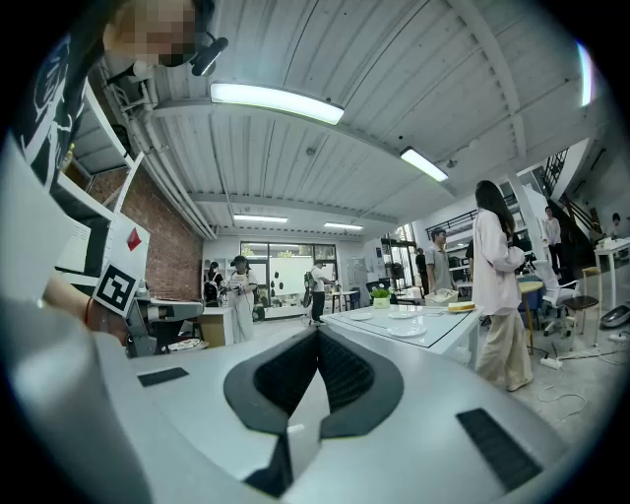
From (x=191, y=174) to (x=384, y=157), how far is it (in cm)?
330.2

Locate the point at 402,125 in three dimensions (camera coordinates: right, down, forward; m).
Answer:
(1.128, -1.720, 1.446)

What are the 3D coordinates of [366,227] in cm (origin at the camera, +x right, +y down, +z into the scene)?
(165.6, -88.2, 482.5)

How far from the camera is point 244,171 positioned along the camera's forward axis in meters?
2.19

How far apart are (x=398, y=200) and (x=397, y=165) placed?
126.8cm

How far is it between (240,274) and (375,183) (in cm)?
295.2

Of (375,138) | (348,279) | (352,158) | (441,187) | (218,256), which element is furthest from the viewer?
(348,279)

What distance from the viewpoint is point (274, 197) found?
300.2 cm

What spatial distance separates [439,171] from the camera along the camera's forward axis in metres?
1.78

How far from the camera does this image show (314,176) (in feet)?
8.17

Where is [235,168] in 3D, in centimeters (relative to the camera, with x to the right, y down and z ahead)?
(-135.9, -141.4, 207.5)

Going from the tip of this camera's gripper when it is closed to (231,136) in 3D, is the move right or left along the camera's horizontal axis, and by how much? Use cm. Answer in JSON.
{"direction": "left", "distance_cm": 113.8}

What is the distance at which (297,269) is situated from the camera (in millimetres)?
5066

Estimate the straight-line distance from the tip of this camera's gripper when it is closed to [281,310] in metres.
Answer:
4.91

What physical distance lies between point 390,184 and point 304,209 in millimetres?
1914

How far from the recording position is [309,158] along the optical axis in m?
2.08

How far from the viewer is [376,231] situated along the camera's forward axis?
509.5cm

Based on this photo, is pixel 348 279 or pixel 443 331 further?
pixel 348 279

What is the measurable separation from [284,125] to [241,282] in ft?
7.21

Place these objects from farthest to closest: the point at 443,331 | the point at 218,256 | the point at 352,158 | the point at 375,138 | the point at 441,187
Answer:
the point at 218,256, the point at 441,187, the point at 352,158, the point at 375,138, the point at 443,331

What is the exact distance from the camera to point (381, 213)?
3.98 meters

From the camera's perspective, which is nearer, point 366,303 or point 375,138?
point 375,138

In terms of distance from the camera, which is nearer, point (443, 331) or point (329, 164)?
point (443, 331)

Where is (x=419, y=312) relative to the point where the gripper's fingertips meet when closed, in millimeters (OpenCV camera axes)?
(595, 285, 615)

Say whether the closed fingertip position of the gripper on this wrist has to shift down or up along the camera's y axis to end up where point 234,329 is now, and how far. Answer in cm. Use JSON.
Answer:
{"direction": "down", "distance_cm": 108.8}

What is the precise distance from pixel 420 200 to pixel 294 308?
488.0 cm

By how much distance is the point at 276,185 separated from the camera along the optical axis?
2.62 metres
